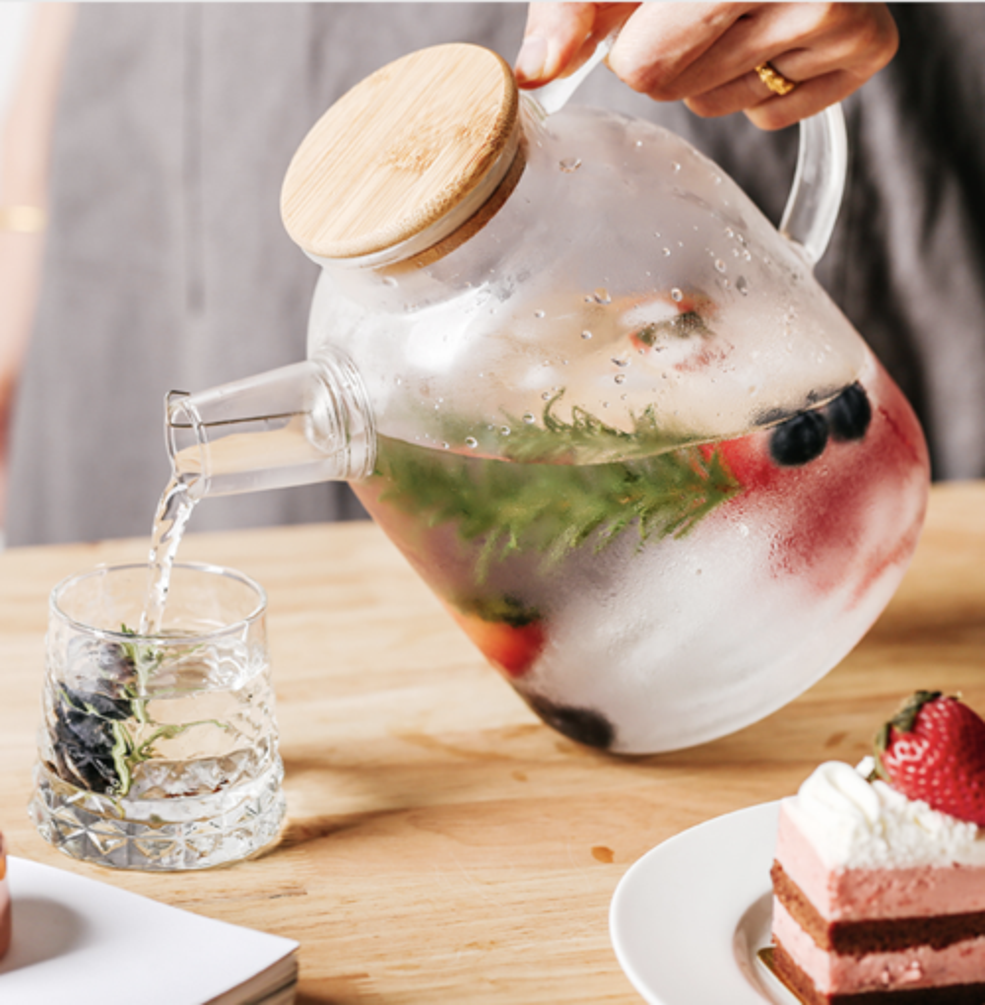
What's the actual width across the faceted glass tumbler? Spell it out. Seven centimetres.
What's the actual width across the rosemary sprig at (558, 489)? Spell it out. Five centimetres.
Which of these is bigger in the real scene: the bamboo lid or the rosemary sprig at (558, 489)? The rosemary sprig.
